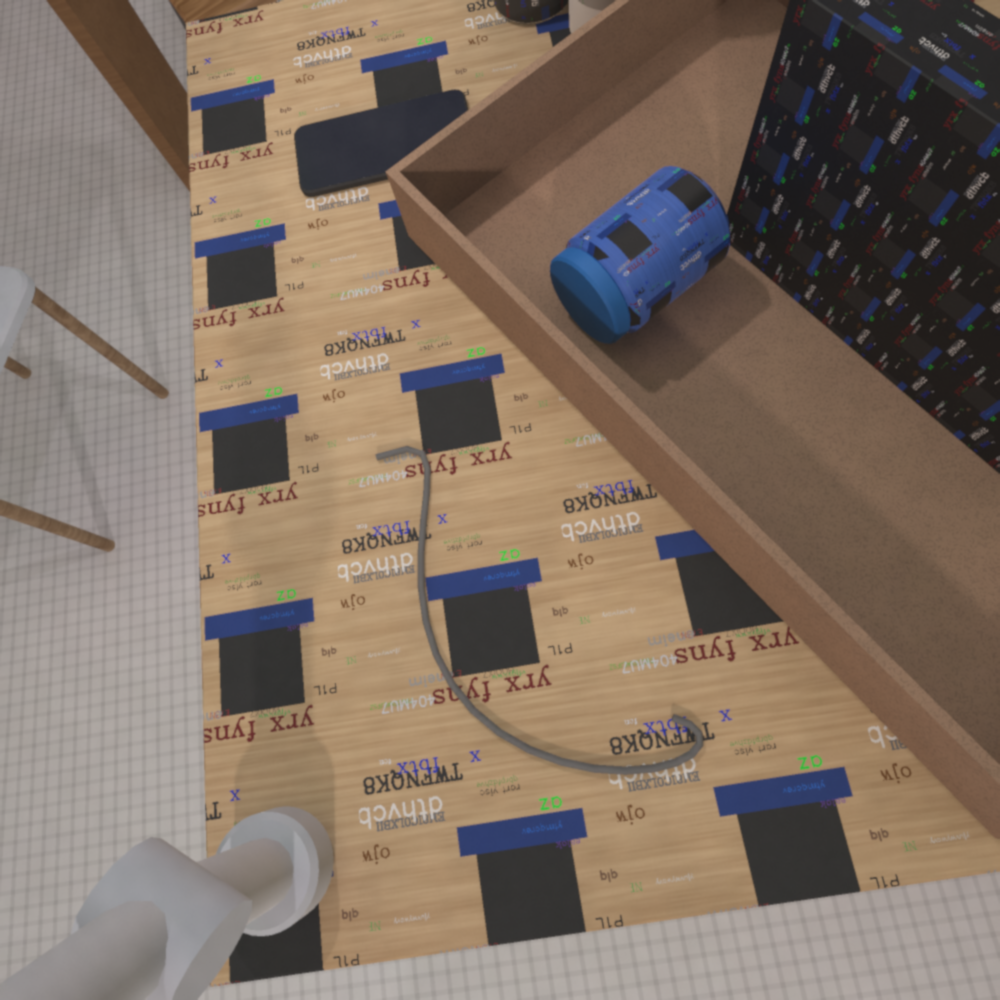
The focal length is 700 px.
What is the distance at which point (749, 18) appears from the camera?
0.62 m

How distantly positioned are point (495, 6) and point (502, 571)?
1.764 ft

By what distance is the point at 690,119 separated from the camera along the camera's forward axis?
597mm

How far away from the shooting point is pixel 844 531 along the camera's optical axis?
48.3 cm

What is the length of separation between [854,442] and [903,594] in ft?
0.36

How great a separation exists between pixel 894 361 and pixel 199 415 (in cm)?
53.0

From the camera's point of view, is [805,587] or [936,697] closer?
[805,587]

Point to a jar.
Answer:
[641, 254]

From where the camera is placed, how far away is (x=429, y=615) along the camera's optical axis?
50.1 cm

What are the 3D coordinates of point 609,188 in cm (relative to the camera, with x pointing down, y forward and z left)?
(-26.2, 58.6, -9.2)

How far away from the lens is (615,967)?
123.1 centimetres

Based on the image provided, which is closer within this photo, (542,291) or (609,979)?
(542,291)

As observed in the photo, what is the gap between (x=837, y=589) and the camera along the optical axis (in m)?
0.47

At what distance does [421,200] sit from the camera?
0.52m

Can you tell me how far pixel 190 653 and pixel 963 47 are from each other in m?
1.54

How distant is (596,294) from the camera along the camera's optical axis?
480 millimetres

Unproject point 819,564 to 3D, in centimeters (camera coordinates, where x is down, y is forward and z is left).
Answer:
(4.4, 47.8, -21.9)

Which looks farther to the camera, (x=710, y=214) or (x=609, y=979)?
(x=609, y=979)
